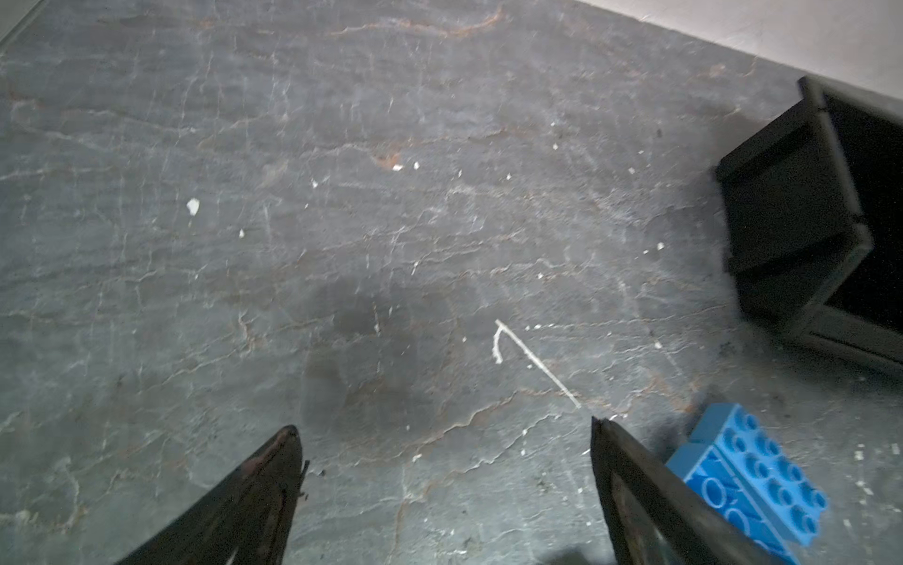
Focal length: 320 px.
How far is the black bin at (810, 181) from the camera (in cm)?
22.0
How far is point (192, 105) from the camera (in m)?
0.220
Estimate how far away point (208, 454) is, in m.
0.153
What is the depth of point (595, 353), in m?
0.210
